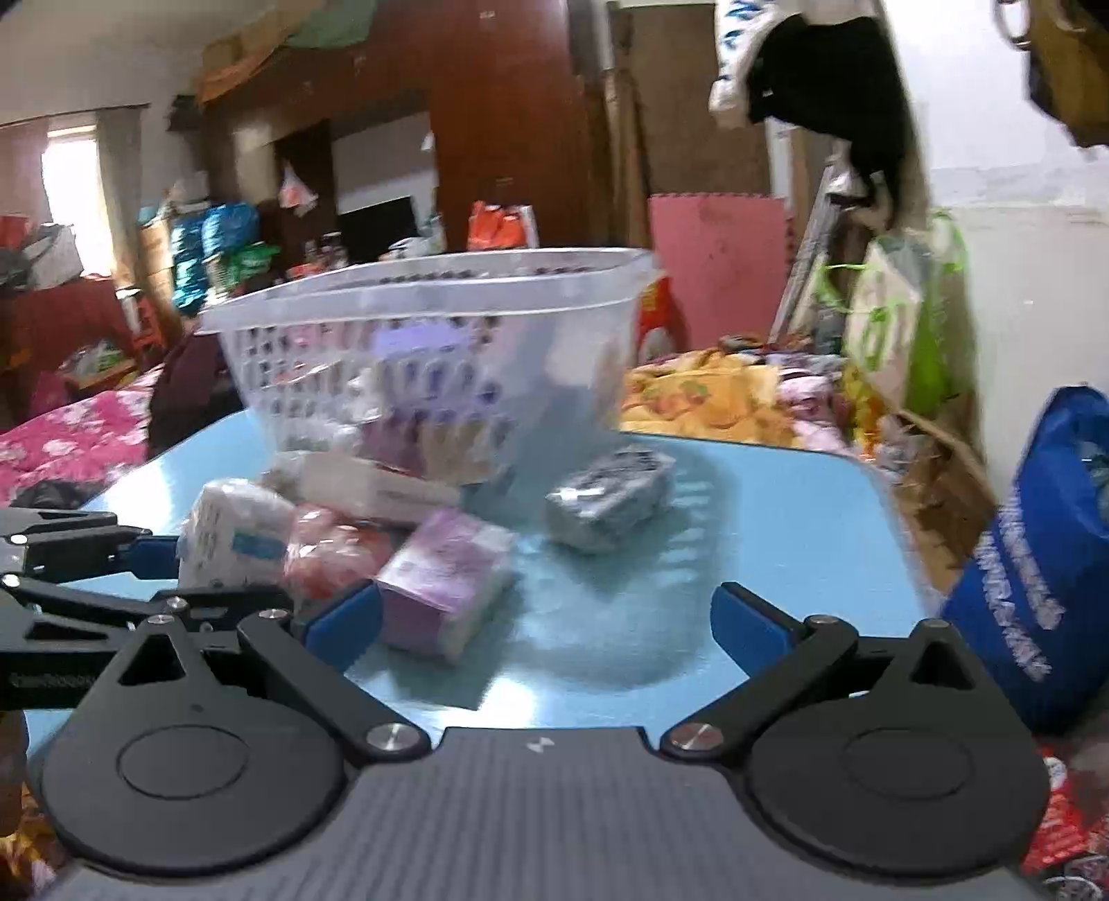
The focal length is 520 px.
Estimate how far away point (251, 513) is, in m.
0.165
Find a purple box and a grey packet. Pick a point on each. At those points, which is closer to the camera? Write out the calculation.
Purple box: at (443, 581), depth: about 18.6 cm
Grey packet: at (610, 500), depth: about 23.7 cm
Compare the depths: 18.6 < 23.7
Answer: purple box
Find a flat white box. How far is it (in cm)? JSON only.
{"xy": [375, 485], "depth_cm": 20.7}
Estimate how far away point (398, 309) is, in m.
0.220
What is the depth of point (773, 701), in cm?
6.3
